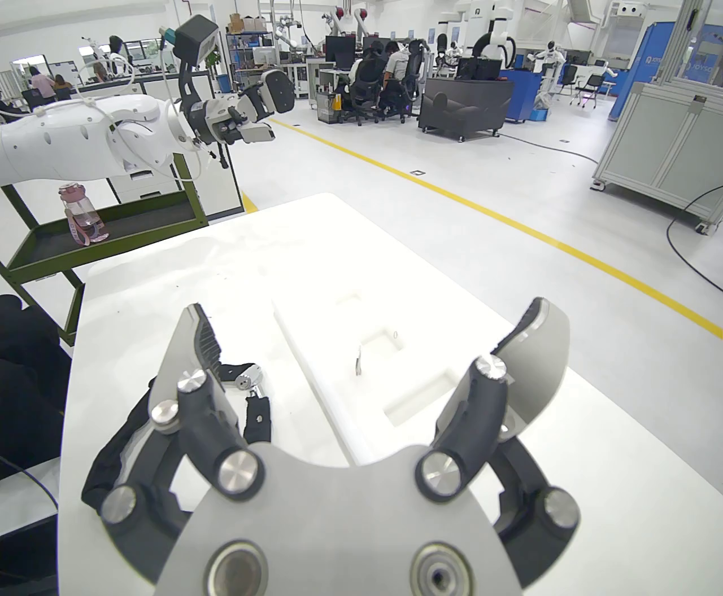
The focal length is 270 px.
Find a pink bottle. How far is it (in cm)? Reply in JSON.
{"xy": [81, 219], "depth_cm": 81.4}
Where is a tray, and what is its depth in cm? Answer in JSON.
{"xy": [339, 407], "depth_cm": 29.2}
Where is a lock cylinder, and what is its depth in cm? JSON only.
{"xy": [248, 380], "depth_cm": 35.4}
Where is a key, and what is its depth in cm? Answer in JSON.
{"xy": [357, 363], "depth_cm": 33.0}
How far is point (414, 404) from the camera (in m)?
0.300
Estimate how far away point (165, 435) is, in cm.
7.6
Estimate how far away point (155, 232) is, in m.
0.830
